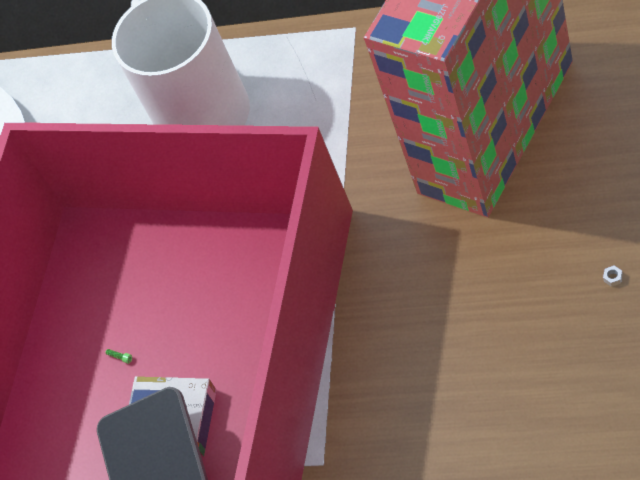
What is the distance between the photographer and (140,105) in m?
1.390

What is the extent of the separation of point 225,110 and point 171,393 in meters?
0.268

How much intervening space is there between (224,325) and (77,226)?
0.172 meters

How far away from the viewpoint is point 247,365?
122.9 centimetres

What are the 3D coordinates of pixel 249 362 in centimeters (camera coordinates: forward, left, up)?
(123.0, 5.5, -9.5)

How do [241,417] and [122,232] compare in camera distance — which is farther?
[122,232]

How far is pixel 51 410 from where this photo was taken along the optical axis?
4.101ft

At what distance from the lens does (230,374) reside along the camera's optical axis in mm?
1228

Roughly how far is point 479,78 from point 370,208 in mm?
182

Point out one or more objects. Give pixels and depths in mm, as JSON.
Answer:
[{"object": "nut", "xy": [612, 271], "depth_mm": 1196}]

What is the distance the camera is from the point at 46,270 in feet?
4.331

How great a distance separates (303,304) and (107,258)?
0.224m

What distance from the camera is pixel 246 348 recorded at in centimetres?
123.7

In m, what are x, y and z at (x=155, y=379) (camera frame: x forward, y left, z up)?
(1.217, 0.126, -0.107)

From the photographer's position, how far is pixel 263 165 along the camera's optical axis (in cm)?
123.2

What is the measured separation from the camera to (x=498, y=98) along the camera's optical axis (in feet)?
3.892

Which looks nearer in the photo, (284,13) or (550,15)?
(550,15)

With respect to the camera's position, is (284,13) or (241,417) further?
(284,13)
